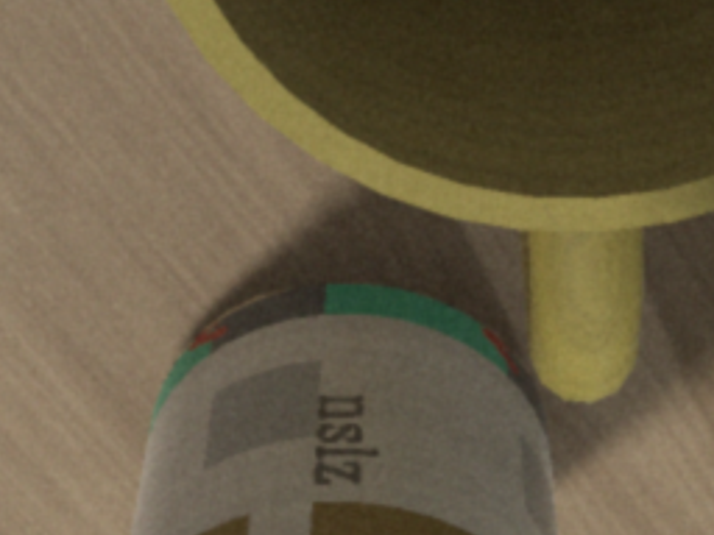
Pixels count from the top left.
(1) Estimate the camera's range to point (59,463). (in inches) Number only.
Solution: 10.9
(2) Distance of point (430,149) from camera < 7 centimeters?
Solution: No
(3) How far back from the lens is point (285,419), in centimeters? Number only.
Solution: 23.2
